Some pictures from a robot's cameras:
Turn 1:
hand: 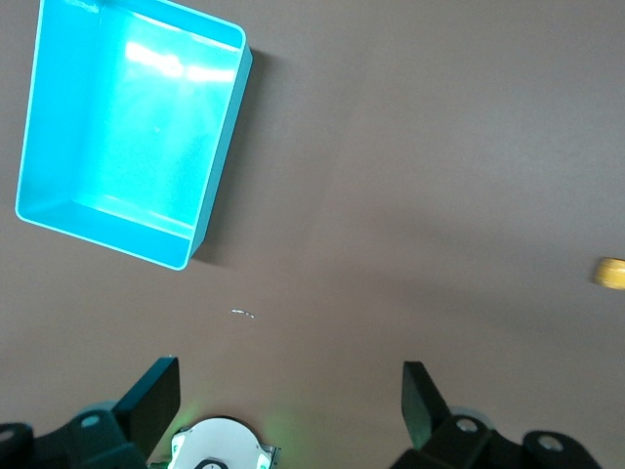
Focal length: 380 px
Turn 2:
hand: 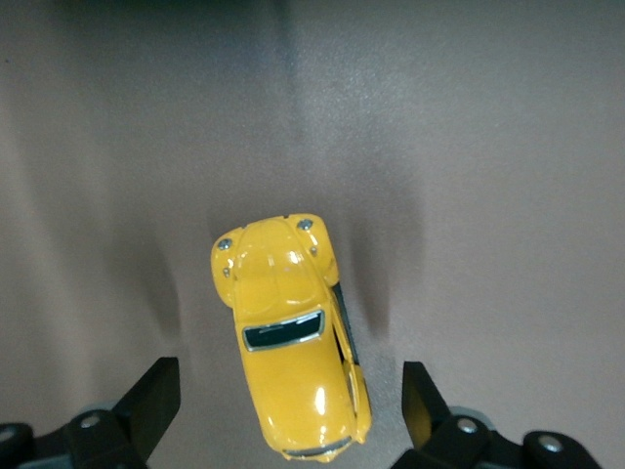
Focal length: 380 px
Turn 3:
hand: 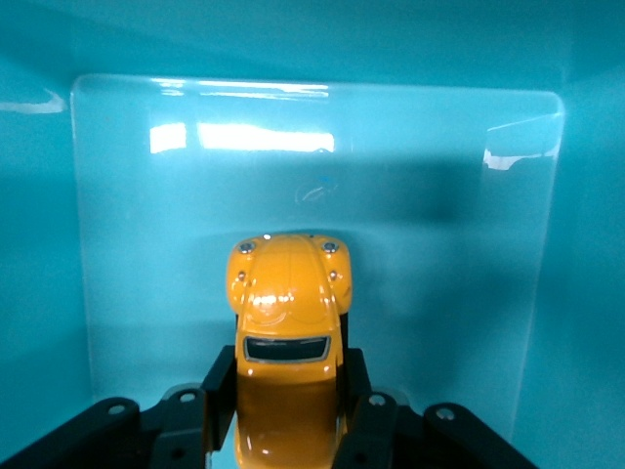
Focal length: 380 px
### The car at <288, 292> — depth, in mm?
133mm.

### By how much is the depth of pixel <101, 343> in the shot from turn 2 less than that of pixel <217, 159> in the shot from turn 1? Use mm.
348mm.

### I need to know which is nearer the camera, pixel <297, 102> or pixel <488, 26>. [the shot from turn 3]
Pixel <488, 26>.

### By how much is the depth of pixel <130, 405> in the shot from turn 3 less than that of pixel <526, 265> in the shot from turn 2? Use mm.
56mm.

